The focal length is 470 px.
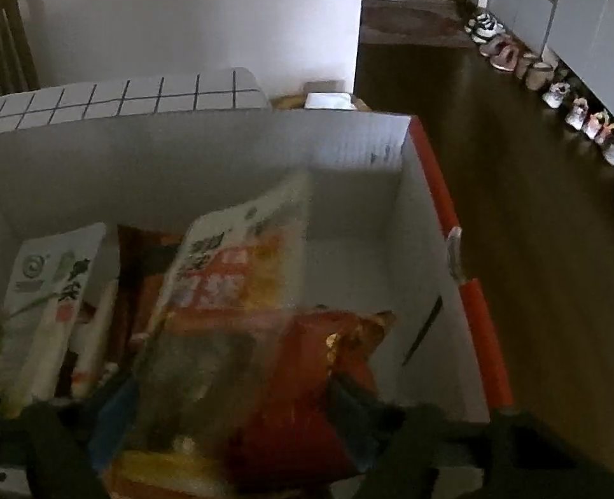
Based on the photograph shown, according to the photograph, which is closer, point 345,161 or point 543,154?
point 345,161

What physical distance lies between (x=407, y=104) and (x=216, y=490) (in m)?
1.85

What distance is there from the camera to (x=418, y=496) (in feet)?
0.21

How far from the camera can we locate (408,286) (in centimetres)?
27.0

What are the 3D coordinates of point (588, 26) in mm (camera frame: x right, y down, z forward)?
(1254, -955, 1618)

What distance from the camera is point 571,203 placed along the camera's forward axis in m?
1.52

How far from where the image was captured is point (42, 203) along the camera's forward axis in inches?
11.09

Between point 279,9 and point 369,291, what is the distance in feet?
3.13

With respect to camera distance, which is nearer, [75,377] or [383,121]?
[75,377]

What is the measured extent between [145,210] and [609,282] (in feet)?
4.88

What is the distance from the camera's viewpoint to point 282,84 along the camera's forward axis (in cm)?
120.9

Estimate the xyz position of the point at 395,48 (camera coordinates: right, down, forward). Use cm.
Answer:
(45.3, -96.9, 213.8)

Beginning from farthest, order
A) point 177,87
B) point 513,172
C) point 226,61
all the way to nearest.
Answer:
point 513,172
point 226,61
point 177,87

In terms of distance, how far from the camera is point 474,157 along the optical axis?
1633mm

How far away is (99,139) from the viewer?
0.25 metres

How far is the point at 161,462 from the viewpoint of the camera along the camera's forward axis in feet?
0.53

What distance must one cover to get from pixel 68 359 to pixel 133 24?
1025mm

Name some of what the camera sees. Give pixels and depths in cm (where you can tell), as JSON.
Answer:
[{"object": "red-and-white chicken-wing pack", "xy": [232, 296]}, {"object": "green-and-white bamboo-shoot pack", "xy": [53, 283], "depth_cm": 26.2}]
